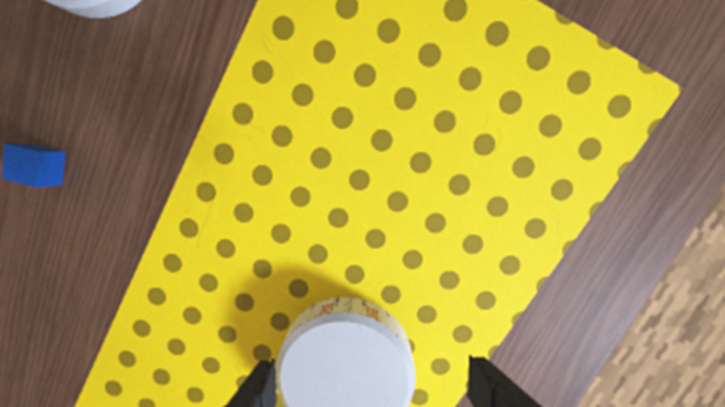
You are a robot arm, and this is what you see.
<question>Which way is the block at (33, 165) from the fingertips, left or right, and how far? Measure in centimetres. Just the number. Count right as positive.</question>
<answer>-19.5</answer>
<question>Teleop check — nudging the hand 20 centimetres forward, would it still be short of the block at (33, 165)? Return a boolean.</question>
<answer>false</answer>
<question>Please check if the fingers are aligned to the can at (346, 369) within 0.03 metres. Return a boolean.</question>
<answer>false</answer>
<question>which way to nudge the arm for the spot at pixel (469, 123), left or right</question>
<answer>right</answer>
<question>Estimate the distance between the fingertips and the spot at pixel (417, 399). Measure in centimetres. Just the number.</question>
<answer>14.9</answer>
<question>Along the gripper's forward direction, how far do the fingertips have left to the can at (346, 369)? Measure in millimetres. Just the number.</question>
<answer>85</answer>
